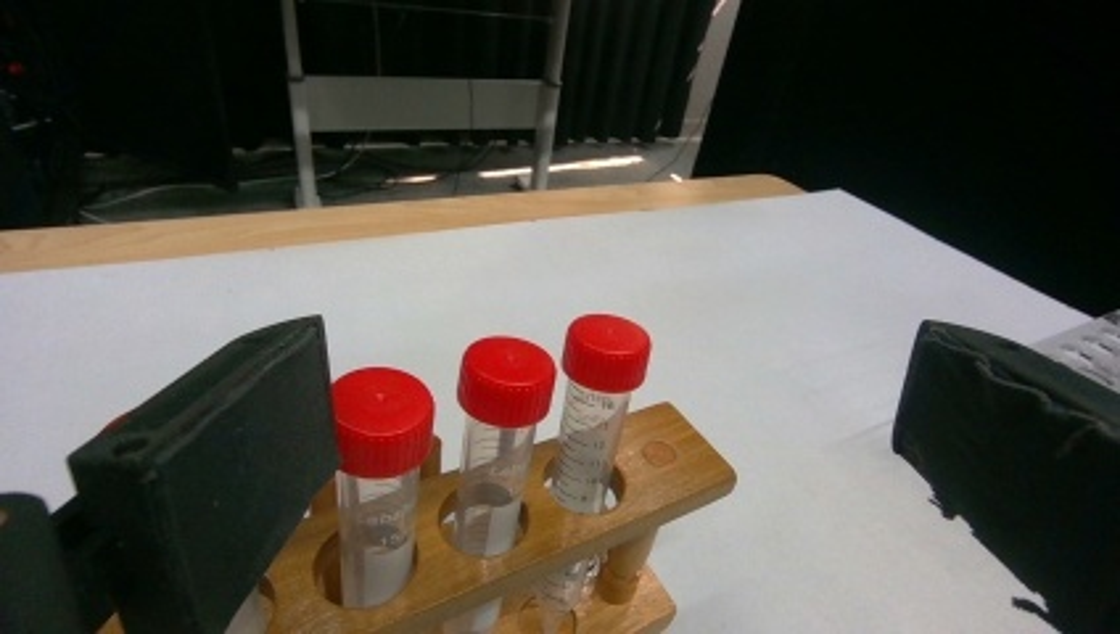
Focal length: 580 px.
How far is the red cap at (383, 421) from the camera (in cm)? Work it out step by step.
Physical size ≈ 2.2 cm
Endpoints: (383, 368), (383, 476)
Size in pixels = 476 − 368 = 108 px
Depth = focal length × physical size / size in pixels = 580 × 2.2 / 108 = 11.8 cm
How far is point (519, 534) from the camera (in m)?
0.148
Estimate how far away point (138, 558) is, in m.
0.053
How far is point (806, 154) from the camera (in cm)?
133.3
